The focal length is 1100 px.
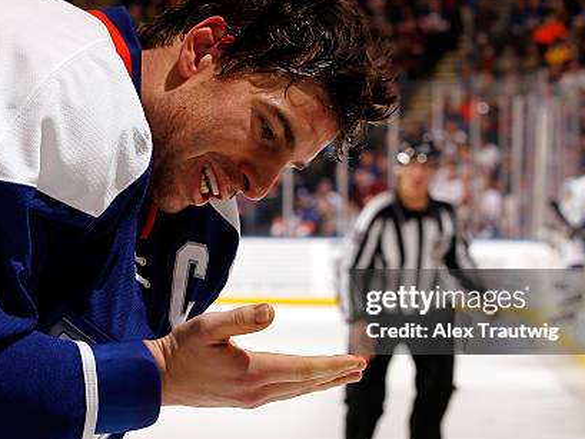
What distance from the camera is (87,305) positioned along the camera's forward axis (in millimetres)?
972

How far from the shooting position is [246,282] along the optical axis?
8.54 m

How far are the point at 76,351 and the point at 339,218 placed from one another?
8.53m

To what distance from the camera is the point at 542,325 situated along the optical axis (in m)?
1.49

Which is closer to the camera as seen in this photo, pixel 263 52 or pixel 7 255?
pixel 7 255

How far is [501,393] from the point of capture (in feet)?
17.5

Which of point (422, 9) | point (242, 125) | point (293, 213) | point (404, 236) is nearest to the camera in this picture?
point (242, 125)

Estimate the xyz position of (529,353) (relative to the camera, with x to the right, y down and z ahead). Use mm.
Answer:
(333, 189, 1547)

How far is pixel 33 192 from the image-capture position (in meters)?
0.82

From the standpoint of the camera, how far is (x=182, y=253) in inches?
46.8

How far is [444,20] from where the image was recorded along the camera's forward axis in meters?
14.3

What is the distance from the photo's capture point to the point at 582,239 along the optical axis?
26.4 feet

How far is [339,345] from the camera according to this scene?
2.97 metres

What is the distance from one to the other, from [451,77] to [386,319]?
1294 centimetres

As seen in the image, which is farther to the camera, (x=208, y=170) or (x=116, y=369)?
(x=208, y=170)

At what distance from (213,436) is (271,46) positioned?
3.66m

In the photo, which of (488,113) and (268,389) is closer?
(268,389)

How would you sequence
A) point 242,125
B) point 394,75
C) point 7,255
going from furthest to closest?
point 394,75
point 242,125
point 7,255

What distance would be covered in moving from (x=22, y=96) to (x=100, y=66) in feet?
0.31

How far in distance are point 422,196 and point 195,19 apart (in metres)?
3.65

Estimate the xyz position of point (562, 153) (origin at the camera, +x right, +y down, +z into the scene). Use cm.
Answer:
(225, -55, 917)

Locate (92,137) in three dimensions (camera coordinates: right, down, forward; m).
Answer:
(-0.15, -0.06, 0.84)

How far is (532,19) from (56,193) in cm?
1385
